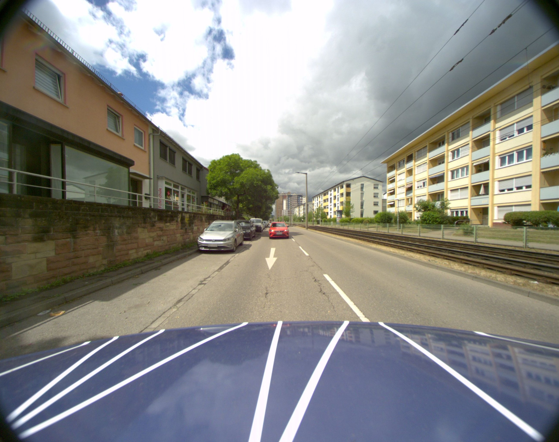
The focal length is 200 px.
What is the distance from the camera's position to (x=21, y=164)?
6.68 m

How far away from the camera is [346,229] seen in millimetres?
32203

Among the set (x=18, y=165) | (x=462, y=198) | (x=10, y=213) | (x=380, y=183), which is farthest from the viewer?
(x=380, y=183)

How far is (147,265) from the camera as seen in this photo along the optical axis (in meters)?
6.79

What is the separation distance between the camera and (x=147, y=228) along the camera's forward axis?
7123 mm

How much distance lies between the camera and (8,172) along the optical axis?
567cm

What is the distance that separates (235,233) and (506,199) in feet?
87.7

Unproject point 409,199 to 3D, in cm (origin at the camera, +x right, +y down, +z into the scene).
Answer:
(2427, -448, 3689)

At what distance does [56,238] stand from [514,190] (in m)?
31.3

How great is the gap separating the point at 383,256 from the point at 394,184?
40164 millimetres

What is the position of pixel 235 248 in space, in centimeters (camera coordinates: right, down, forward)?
(-230, 126, 997)

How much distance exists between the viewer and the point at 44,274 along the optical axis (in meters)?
3.99

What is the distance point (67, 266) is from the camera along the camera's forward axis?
4409 millimetres

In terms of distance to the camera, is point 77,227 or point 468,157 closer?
point 77,227

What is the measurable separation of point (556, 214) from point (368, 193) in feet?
157

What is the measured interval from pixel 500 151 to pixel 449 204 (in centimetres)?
679

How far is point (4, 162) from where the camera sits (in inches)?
222

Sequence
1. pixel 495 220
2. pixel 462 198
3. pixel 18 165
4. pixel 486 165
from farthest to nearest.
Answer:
pixel 462 198, pixel 486 165, pixel 495 220, pixel 18 165

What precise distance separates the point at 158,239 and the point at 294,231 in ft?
67.6

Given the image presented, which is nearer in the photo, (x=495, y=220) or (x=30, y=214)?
(x=30, y=214)

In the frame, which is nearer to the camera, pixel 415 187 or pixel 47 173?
pixel 47 173

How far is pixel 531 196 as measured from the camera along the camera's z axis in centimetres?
1737

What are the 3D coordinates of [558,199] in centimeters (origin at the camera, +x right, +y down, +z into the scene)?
(2205, -185, 1559)
